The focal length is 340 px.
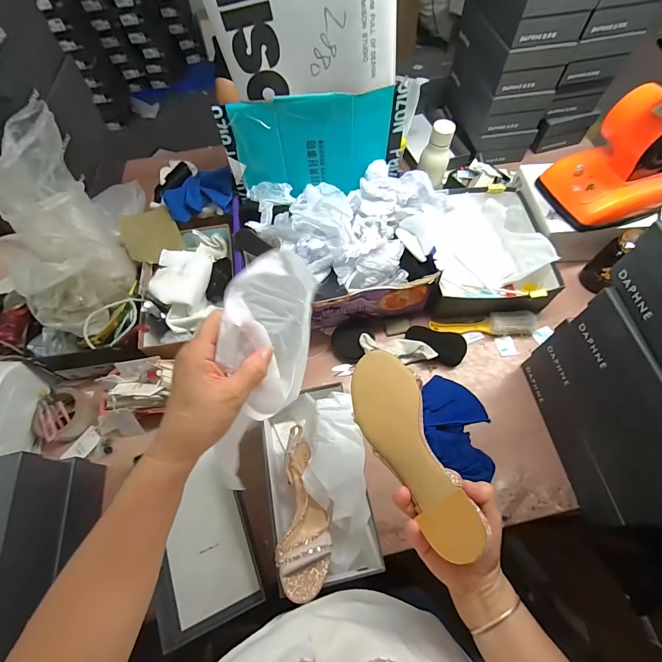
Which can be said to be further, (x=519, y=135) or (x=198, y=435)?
(x=519, y=135)

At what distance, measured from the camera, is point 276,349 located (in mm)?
504

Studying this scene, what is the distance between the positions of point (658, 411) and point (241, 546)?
0.636 m

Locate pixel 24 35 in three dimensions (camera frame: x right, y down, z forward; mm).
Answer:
(-614, -592, 689)

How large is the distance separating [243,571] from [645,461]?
2.021 feet

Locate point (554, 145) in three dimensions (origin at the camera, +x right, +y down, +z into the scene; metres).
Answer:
(0.656, -0.545, 1.008)

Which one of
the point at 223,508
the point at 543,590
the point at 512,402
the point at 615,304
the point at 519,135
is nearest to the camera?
the point at 615,304

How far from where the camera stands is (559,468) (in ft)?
2.062

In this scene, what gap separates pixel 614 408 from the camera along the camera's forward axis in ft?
1.609

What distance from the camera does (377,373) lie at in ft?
1.256

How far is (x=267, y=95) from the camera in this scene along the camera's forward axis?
0.611m

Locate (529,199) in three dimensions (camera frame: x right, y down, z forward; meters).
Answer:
(0.462, -0.306, 0.799)

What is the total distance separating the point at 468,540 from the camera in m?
0.294

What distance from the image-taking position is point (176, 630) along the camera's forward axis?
1.757 feet

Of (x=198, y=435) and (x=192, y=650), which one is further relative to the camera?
(x=192, y=650)

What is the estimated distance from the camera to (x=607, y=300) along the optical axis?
1.557 ft

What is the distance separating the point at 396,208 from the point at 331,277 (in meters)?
0.196

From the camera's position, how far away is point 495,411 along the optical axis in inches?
27.11

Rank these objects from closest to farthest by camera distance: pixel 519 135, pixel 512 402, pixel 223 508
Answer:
pixel 223 508 < pixel 512 402 < pixel 519 135

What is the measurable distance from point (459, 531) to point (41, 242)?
782 mm

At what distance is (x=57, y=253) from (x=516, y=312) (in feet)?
3.004

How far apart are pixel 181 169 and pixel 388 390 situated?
78.9cm

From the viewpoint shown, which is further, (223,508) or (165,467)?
(223,508)
